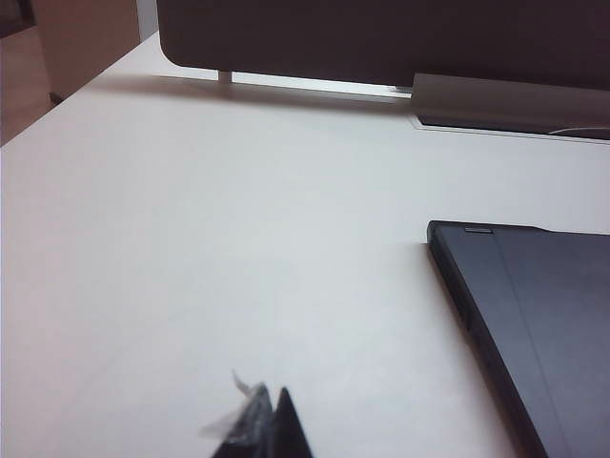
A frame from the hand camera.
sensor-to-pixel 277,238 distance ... 38.2 centimetres
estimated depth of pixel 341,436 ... 23.4 centimetres
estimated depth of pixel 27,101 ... 255.4 centimetres
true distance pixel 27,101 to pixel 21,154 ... 258.3 centimetres
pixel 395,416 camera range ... 24.7 centimetres
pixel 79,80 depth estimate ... 233.3 centimetres
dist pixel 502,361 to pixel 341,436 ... 10.9 centimetres
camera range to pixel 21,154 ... 46.9 centimetres
